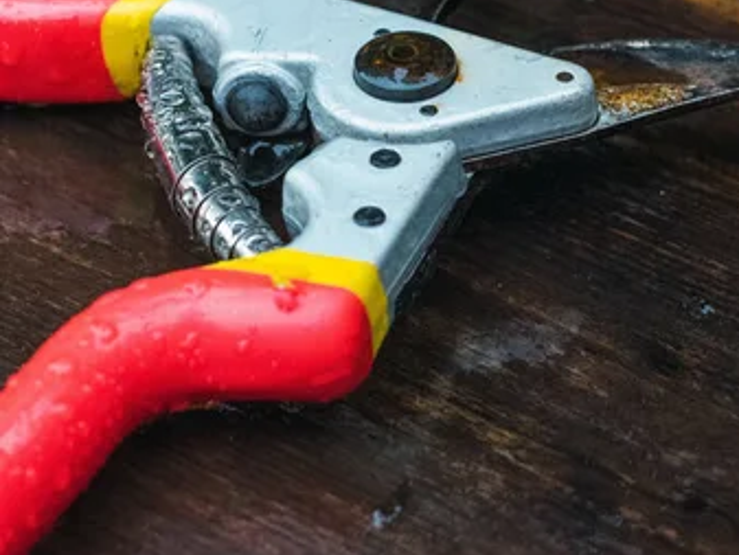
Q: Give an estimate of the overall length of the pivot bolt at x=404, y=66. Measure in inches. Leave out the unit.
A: 0.6
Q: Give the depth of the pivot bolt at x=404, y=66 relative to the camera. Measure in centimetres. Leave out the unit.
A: 38.8
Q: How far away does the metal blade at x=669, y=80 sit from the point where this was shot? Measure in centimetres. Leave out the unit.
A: 39.5
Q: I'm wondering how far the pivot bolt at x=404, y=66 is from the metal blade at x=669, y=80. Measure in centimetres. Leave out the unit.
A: 4.1
